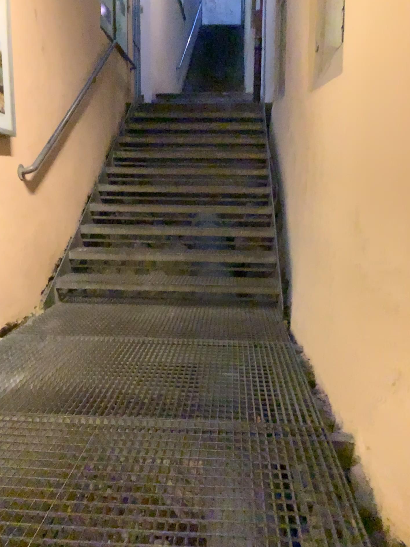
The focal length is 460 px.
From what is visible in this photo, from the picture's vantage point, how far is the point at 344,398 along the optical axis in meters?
1.76

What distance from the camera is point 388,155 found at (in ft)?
4.54

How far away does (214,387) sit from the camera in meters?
1.99

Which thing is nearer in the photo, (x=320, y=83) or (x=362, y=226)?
(x=362, y=226)

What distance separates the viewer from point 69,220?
3.71m

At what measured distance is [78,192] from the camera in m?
3.91

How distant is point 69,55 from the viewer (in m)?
3.76

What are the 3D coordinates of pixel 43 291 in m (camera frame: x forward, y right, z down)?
(3.25, -1.14, 0.13)

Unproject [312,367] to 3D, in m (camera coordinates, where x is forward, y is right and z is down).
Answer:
(2.28, 0.53, 0.46)

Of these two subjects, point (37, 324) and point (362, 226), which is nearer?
point (362, 226)

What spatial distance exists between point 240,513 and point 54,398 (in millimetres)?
945

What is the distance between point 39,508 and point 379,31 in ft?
5.57

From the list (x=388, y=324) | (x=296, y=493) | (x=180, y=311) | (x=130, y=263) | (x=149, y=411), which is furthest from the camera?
(x=130, y=263)

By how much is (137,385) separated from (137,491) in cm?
73

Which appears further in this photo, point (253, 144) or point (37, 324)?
point (253, 144)

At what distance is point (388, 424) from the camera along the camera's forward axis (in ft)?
4.33

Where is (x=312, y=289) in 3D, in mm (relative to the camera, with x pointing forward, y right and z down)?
(2570, 596, 90)

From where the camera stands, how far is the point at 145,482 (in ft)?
4.30

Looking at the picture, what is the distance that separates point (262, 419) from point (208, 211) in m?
2.49

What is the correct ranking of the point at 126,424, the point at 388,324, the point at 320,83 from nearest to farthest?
the point at 388,324 < the point at 126,424 < the point at 320,83

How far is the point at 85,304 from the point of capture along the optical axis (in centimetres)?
312

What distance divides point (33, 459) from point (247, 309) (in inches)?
74.8

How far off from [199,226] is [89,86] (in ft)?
5.81
